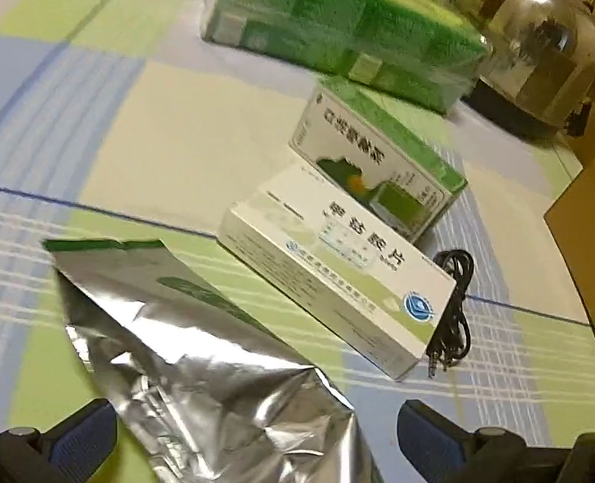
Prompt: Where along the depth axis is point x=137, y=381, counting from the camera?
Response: around 0.153m

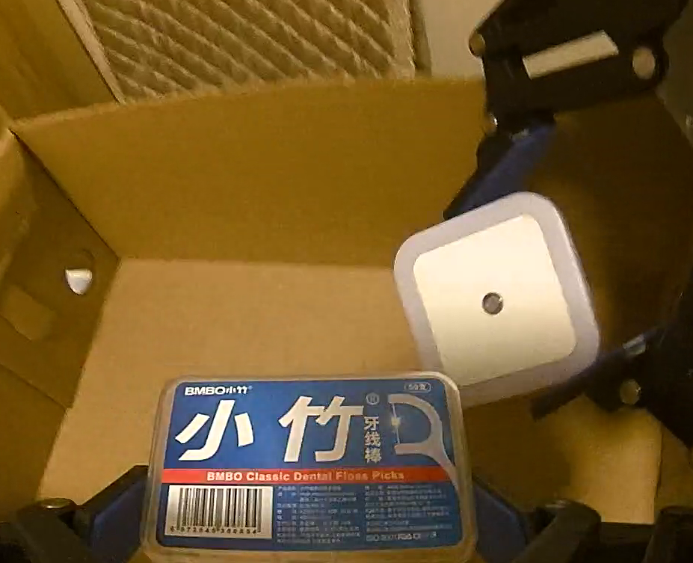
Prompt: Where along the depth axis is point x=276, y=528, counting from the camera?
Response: around 0.113m

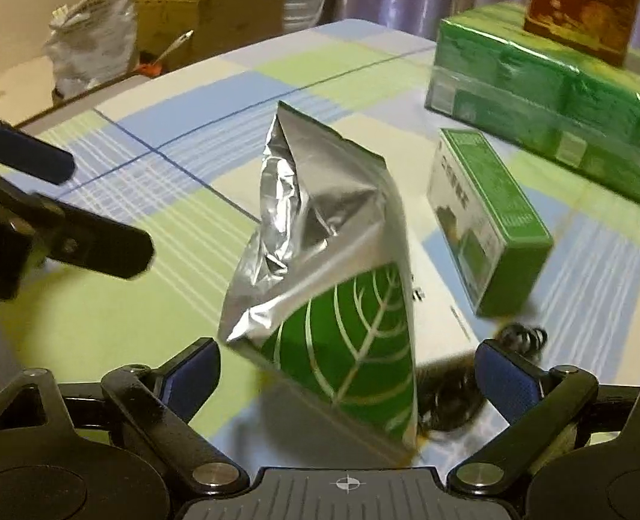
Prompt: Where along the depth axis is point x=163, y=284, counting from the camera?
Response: around 0.238m

